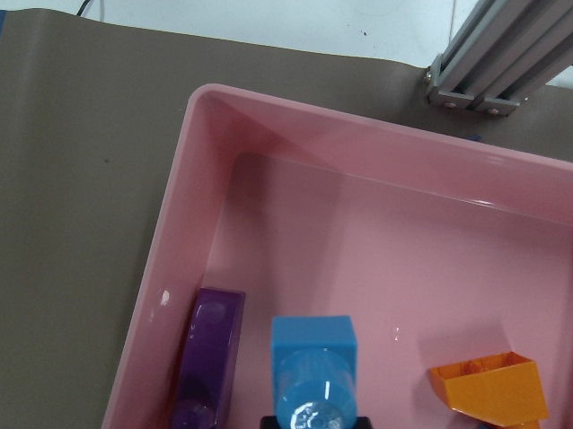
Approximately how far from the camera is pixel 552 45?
0.232 meters

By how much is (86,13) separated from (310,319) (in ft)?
1.522

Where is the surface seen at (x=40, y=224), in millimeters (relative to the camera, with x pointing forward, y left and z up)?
(336, 198, -8)

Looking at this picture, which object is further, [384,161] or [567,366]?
[567,366]

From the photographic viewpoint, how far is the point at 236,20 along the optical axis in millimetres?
464

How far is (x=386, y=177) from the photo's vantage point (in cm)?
31.5

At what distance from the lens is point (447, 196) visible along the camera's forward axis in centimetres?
32.3

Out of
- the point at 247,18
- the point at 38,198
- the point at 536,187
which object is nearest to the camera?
the point at 536,187

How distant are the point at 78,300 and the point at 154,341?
0.371ft

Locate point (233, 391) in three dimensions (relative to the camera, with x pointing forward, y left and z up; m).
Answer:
(0.314, 0.039, -0.134)

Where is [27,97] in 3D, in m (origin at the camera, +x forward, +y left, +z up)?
(0.349, 0.217, 0.098)

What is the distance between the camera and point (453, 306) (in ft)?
1.029

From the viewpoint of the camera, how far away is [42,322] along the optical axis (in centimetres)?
32.7

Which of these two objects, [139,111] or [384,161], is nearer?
[384,161]

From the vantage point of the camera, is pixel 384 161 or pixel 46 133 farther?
pixel 46 133

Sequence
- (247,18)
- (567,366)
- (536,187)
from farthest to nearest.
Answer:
1. (247,18)
2. (567,366)
3. (536,187)

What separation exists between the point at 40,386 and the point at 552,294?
396 mm

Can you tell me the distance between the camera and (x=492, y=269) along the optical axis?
31.6cm

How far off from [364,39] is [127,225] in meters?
0.315

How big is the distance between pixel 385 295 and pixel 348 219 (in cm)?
6.5

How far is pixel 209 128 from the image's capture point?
0.265 m

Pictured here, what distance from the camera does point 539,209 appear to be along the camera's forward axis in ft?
0.988

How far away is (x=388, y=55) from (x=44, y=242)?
37.9cm
